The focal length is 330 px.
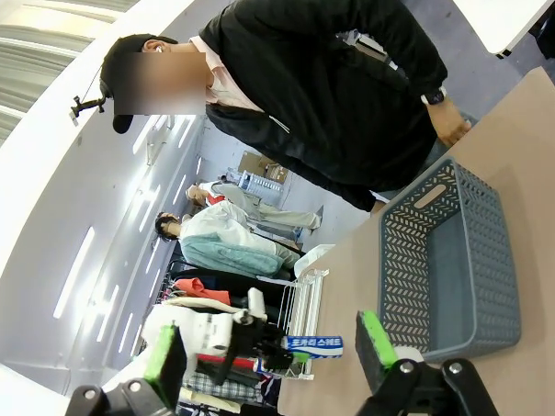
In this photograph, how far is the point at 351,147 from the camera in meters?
0.819

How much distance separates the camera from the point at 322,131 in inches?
30.97

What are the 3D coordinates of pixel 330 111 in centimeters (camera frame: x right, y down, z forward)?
(12.5, -22.8, 76.4)

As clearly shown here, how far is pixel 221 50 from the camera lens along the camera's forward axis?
2.358 ft

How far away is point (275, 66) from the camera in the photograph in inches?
27.82

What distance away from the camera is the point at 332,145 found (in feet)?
2.657

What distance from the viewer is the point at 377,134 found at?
79.8 cm

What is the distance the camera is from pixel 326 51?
2.358ft

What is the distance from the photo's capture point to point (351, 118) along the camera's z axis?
782mm

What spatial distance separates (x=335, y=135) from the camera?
2.608ft

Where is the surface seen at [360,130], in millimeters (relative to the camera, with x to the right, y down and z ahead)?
(205, -190, 795)
